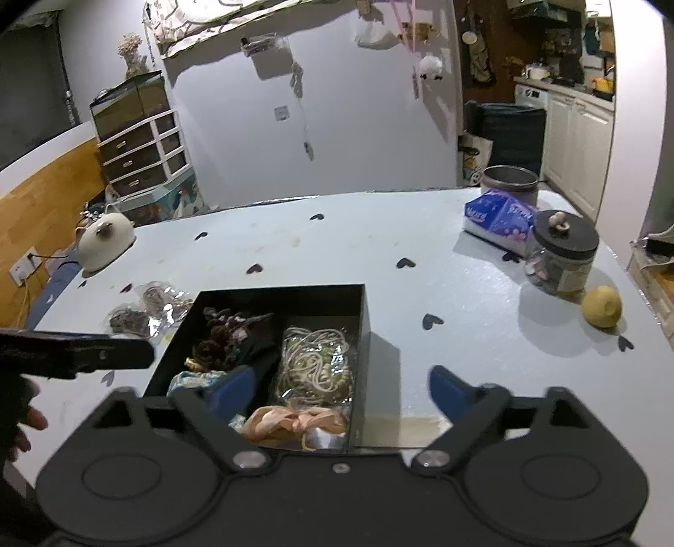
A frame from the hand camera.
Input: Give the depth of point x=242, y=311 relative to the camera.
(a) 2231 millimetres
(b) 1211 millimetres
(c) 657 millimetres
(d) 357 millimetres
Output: d
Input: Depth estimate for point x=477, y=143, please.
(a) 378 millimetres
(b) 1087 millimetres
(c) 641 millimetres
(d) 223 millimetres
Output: b
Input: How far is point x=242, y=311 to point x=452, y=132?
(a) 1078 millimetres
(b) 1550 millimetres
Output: a
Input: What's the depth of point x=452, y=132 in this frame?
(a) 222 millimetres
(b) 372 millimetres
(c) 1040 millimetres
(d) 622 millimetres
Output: c
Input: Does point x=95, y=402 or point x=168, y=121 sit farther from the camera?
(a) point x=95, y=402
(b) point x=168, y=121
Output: b
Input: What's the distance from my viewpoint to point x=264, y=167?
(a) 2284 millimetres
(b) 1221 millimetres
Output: b
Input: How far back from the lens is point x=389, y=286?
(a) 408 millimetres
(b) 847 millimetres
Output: a
